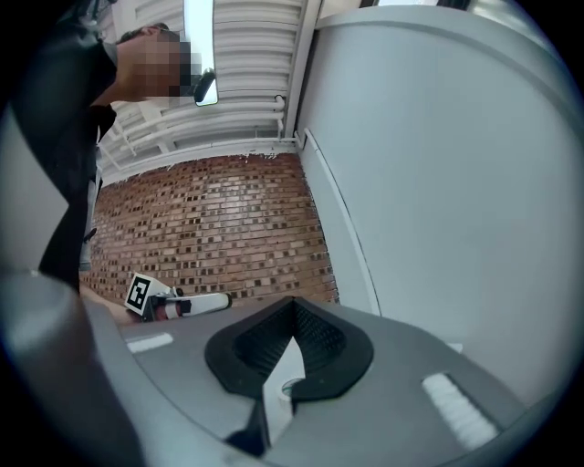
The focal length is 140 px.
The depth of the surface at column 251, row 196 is 116.7 cm.
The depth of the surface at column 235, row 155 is 135.1 cm.
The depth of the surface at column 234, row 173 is 124.4 cm.
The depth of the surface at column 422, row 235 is 36.0 cm.
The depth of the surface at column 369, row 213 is 60.9 cm.
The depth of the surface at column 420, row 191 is 34.8 cm.
